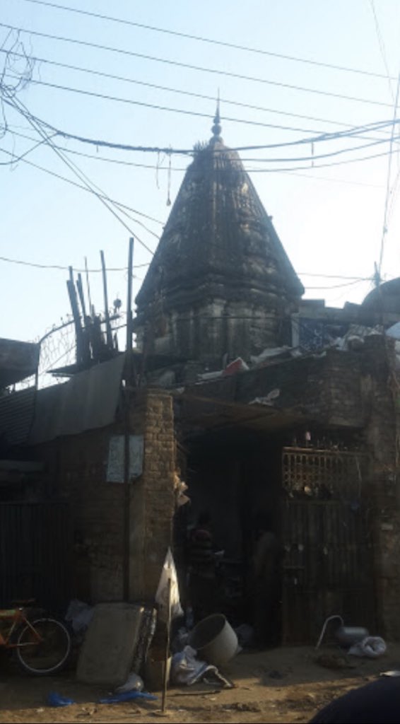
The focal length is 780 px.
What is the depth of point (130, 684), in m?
8.08
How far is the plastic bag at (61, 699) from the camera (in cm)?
758.4
